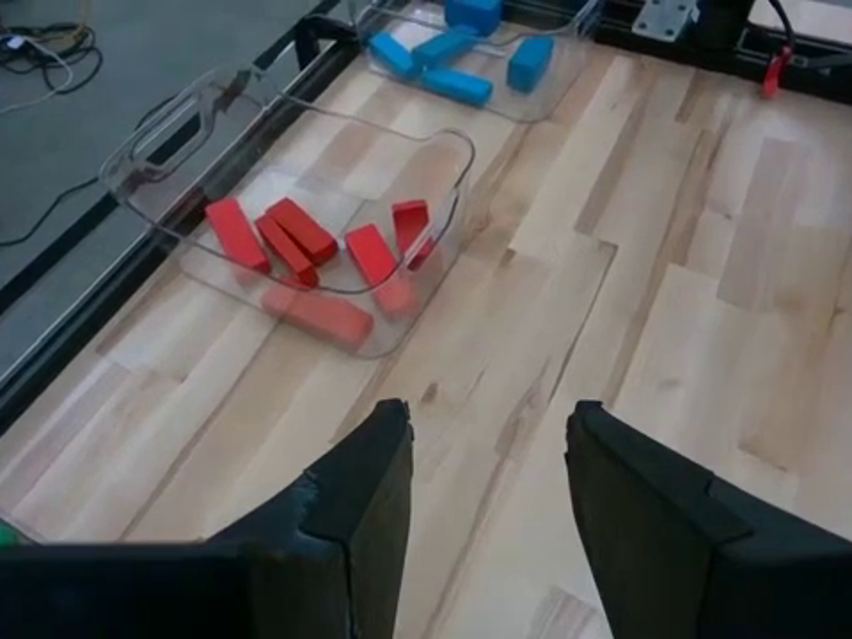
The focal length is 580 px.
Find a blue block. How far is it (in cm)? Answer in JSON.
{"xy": [529, 61], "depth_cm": 59.5}
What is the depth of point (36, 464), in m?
0.418
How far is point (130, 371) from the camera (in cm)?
45.7
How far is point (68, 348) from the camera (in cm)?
46.1
